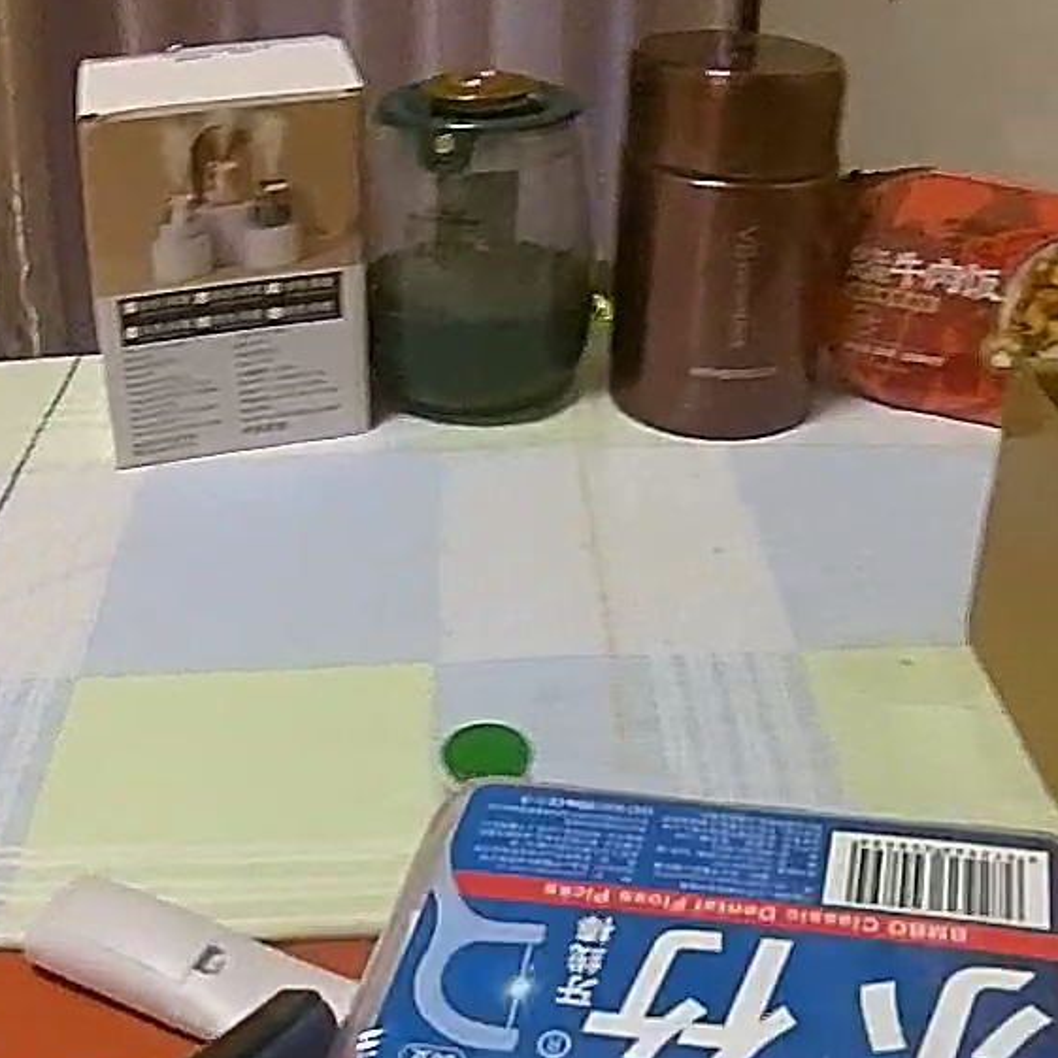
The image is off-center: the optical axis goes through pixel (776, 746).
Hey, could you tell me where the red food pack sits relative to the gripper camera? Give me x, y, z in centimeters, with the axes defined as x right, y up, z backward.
(13.3, 20.8, -72.3)

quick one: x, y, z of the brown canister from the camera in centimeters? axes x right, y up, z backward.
(0.5, 26.1, -62.9)

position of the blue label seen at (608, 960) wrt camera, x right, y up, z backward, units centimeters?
(-1.2, -3.1, -14.8)

